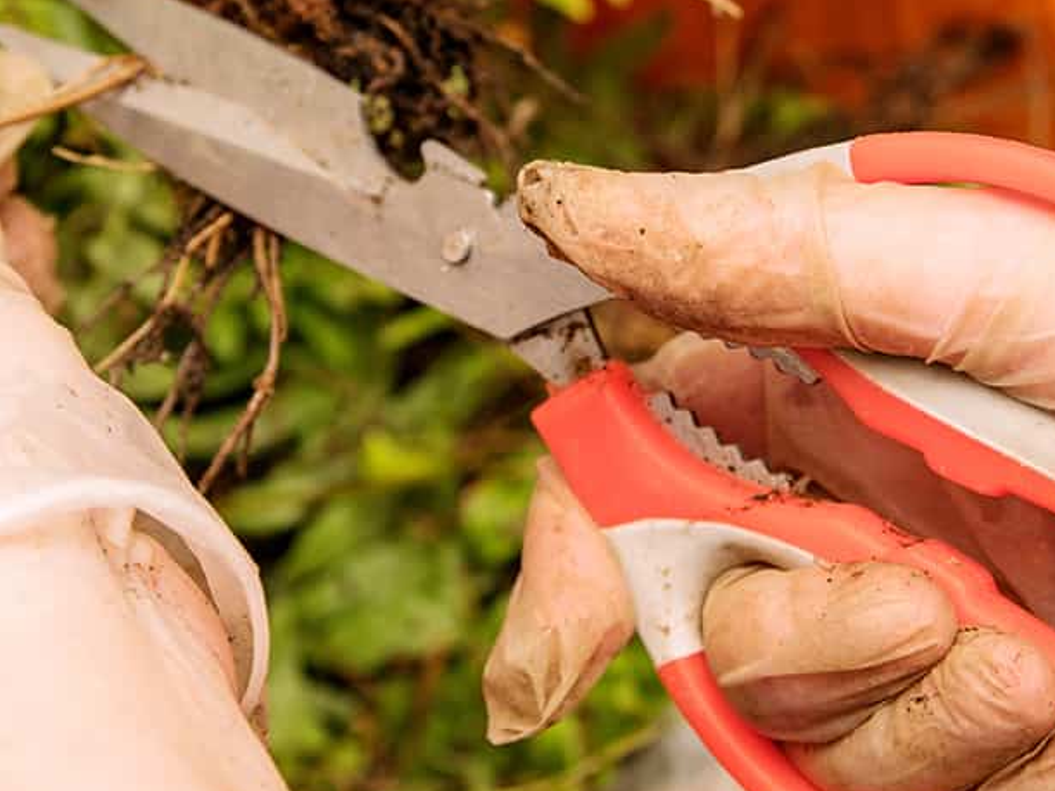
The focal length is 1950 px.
| closer to camera (the exposed root at (268,368) vs the scissors) | the scissors |
